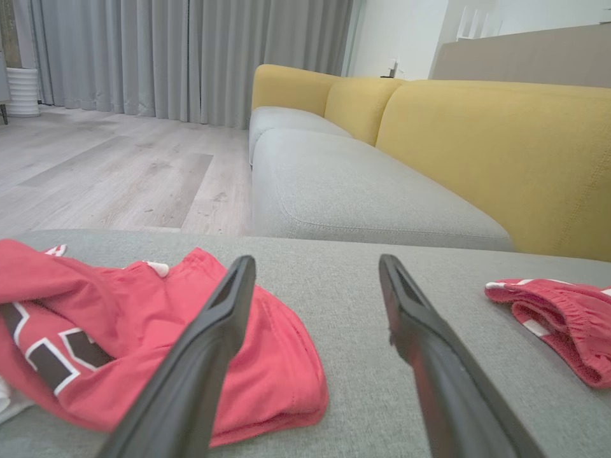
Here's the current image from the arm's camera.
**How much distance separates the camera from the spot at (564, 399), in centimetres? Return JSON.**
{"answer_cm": 21.1}

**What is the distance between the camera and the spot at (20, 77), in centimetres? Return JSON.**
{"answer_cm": 237.8}

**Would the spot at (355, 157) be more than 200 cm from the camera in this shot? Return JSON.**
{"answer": false}

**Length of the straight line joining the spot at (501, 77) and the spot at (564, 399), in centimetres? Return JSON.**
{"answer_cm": 140.8}

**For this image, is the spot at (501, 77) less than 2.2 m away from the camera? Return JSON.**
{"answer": true}

